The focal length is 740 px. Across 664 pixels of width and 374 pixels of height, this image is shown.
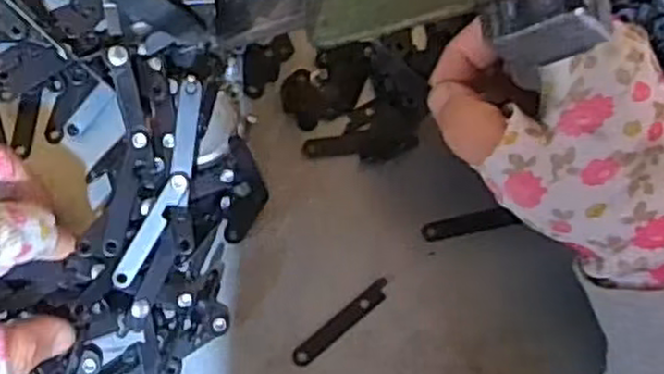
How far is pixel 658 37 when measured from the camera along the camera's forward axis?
1.222 ft

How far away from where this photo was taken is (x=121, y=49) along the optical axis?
1.004 feet

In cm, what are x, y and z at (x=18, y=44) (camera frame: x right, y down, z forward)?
(-13.9, -6.3, 32.4)

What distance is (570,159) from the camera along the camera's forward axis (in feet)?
0.914

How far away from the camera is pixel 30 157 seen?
1.054ft

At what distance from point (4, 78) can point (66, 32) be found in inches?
1.35

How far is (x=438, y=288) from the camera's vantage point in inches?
13.43

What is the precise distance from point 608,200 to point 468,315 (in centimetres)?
8.9

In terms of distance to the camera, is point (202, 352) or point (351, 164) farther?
point (351, 164)

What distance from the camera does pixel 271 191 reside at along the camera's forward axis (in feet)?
1.109

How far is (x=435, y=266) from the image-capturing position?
0.344 meters

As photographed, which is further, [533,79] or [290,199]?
[290,199]

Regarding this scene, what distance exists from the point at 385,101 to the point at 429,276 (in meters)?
0.084

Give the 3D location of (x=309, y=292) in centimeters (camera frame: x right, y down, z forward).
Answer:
(-1.0, 4.7, 32.9)

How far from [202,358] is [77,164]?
103 mm

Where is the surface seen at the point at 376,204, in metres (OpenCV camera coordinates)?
(0.020, 0.008, 0.346)

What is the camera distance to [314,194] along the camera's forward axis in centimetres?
34.1

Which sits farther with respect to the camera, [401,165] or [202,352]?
[401,165]

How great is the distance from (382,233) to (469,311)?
5.3 centimetres

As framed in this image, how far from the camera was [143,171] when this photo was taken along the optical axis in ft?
0.988

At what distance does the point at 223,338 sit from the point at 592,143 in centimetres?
16.5
